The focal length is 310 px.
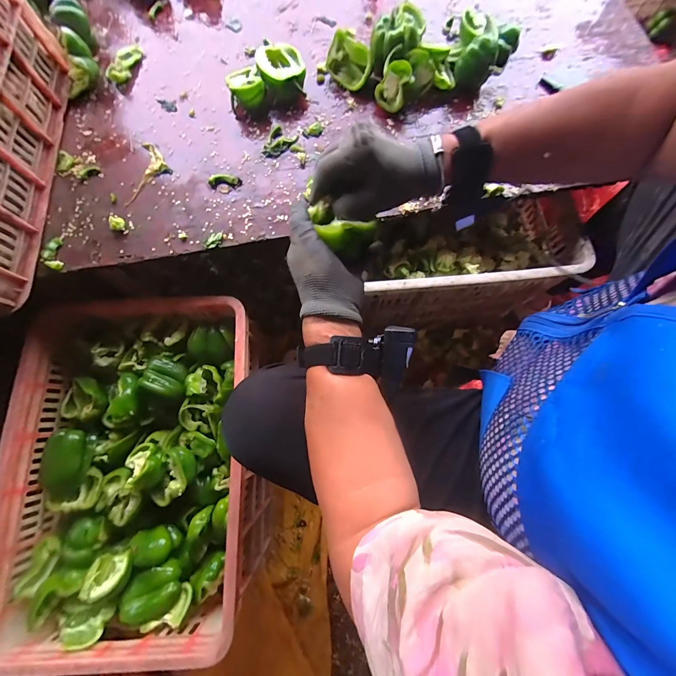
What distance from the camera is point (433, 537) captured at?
0.180 metres

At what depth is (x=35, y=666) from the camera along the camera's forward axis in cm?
38.8

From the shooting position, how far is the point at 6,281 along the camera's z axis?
1.360 feet

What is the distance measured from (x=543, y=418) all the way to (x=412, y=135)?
1.682ft

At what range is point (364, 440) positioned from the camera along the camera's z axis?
0.267 meters

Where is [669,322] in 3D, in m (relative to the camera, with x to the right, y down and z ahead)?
(0.174, -0.008, 0.161)

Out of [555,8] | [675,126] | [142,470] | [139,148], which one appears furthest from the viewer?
[555,8]

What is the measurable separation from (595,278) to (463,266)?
1.092 ft

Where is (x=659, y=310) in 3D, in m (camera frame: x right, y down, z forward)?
(0.181, -0.016, 0.172)

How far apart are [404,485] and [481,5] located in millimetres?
909

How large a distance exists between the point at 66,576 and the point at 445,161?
2.451 ft

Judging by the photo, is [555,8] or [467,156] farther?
[555,8]

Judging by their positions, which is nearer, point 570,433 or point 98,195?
point 570,433

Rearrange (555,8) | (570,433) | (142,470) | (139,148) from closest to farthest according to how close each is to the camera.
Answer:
(570,433)
(142,470)
(139,148)
(555,8)

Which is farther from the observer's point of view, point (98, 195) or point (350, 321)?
point (98, 195)

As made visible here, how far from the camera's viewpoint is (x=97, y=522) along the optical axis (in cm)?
49.3

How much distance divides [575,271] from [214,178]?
0.630 meters

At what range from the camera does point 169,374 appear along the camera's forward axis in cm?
51.8

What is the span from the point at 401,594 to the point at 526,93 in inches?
30.71

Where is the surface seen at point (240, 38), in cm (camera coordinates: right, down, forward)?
(-18.2, -55.6, 56.8)

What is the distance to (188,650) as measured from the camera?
0.397 meters

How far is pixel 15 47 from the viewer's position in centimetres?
44.5

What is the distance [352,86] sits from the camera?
1.791 feet
